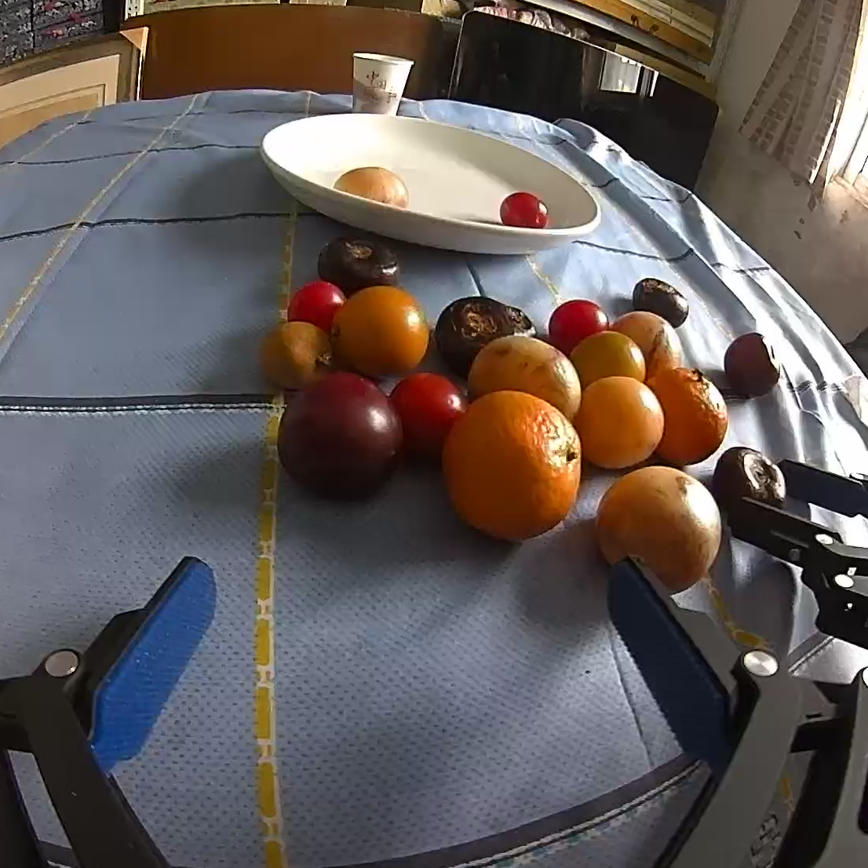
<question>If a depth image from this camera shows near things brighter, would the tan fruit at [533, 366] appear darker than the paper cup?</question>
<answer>No.</answer>
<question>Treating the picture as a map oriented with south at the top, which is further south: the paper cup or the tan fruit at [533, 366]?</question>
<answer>The paper cup.</answer>
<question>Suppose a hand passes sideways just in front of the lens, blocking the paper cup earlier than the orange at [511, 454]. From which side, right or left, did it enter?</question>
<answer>Left.</answer>
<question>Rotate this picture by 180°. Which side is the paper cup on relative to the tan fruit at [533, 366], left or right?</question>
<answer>Right.</answer>
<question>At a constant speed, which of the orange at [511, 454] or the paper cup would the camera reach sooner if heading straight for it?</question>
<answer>The orange.</answer>
